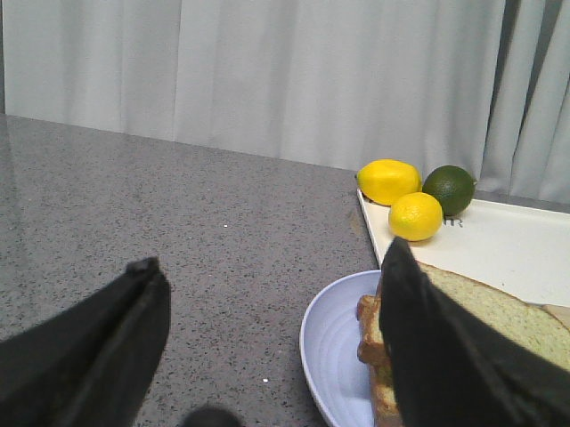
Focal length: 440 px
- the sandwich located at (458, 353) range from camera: 7.9 centimetres
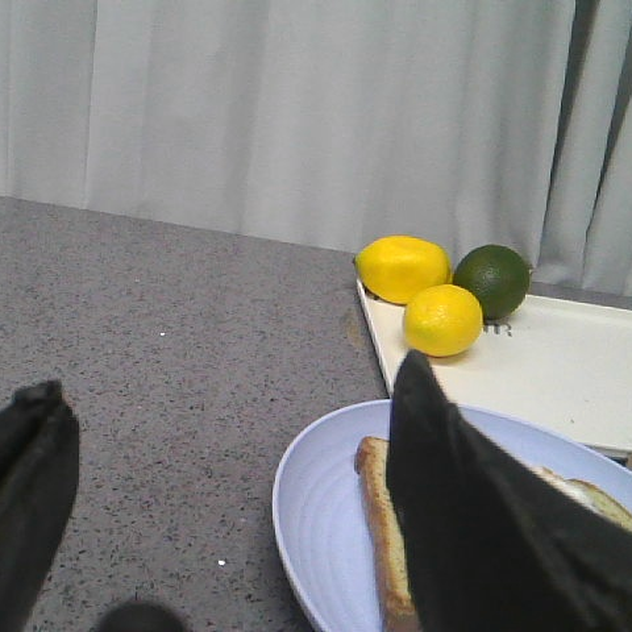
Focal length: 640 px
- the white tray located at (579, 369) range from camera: 54.1 centimetres
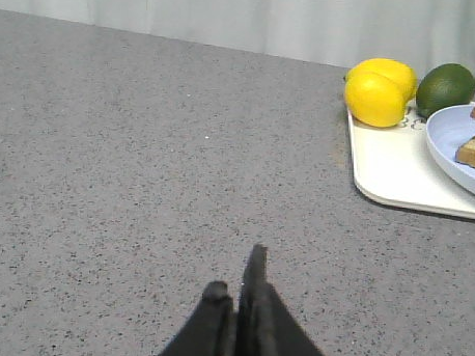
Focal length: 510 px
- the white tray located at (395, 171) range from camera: 55.7 centimetres
